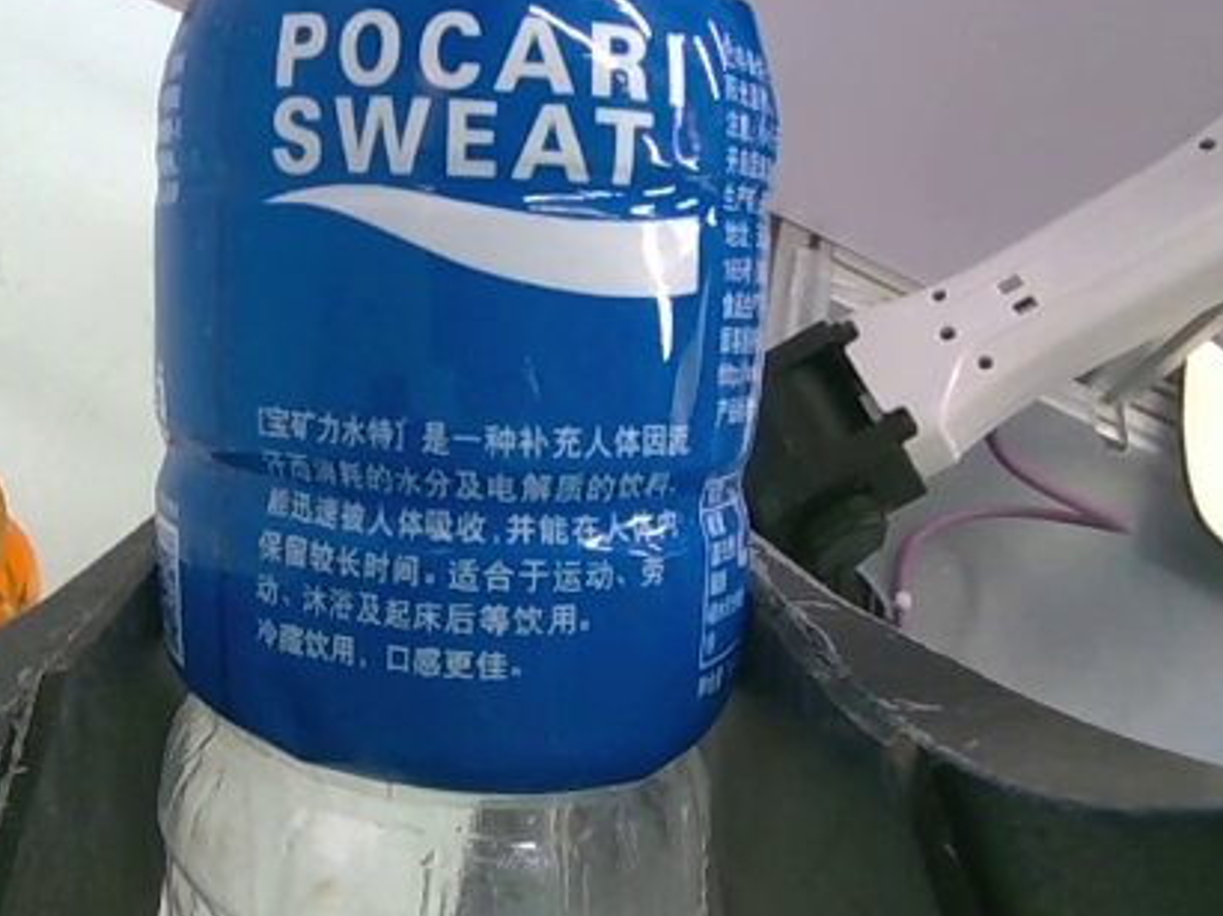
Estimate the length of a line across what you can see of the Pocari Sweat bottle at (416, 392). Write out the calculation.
Actual size: about 5.7 cm
Endpoints: (157, 391), (756, 395)
Size in the image = sqrt((756 - 157)^2 + (395 - 391)^2) = 599 px
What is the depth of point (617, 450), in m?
0.098
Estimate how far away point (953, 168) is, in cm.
72.8
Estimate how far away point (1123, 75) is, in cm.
65.4
